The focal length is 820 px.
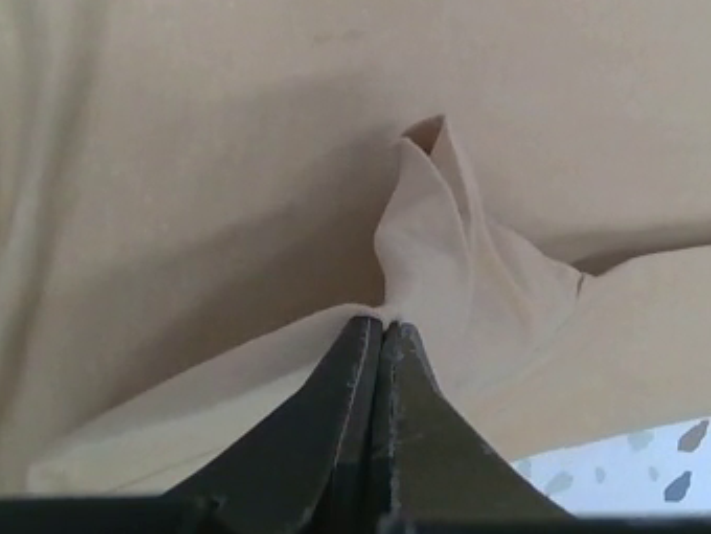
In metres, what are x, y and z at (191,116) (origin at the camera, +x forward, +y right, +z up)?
(0.299, -0.059, 0.055)

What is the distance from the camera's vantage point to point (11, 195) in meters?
0.288

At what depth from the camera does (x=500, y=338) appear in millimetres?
310

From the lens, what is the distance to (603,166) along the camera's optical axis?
13.93 inches

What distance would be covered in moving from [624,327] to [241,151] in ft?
0.633

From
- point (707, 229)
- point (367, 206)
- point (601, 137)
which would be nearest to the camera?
point (367, 206)

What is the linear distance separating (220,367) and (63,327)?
0.057 meters

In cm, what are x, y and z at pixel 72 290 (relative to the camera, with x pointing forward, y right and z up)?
(30.0, -10.0, -0.8)

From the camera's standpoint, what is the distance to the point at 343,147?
318 mm

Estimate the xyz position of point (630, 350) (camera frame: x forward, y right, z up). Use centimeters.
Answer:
(37.6, 12.9, -3.9)

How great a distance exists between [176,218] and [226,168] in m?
0.026

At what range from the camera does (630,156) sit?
0.357 m

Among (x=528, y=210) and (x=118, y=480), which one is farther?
(x=528, y=210)

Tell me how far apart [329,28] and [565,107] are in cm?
10.9

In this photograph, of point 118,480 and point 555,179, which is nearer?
point 118,480

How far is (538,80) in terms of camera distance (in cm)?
33.6

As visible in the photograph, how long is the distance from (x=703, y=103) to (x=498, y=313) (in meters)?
0.156

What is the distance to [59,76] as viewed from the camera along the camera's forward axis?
0.931 ft

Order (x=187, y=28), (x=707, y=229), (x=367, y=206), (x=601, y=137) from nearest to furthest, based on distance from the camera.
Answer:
1. (x=187, y=28)
2. (x=367, y=206)
3. (x=601, y=137)
4. (x=707, y=229)

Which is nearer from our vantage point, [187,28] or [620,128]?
[187,28]

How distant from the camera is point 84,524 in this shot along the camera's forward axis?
0.035 metres

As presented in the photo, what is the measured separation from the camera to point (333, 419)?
0.318ft

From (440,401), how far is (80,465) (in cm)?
23.8
